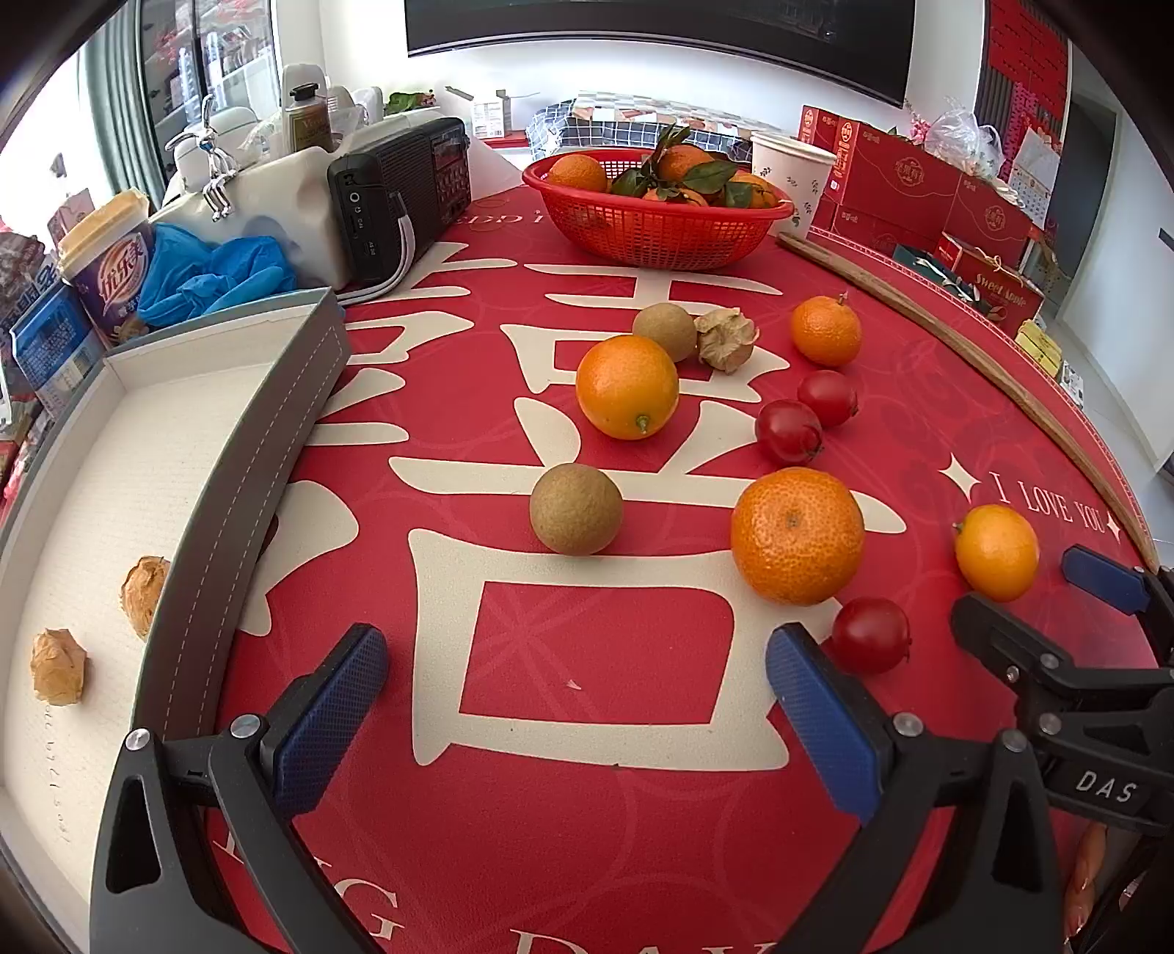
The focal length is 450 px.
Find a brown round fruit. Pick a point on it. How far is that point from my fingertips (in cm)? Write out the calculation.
Where the fingertips would meet: at (574, 618), depth ≈ 13.1 cm
Brown round fruit: at (576, 509), depth ≈ 11.5 cm
Forward = object depth - fingertip depth = 11.5 - 13.1 = -1.6 cm
Right of the fingertips ≈ 0.0 cm
Down from the fingertips ≈ -3.3 cm
Straight-line distance = √(forward² + right² + down²) = √((-1.6)² + 0.0² + (-3.3)²) = 3.7 cm
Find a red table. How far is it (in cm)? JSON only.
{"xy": [587, 844], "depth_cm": 8.4}
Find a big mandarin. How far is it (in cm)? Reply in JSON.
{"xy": [797, 535], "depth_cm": 10.1}
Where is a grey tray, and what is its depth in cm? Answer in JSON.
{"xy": [293, 411], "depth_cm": 13.8}
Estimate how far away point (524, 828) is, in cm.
8.7
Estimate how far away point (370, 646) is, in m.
0.10
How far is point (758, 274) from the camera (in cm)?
24.5
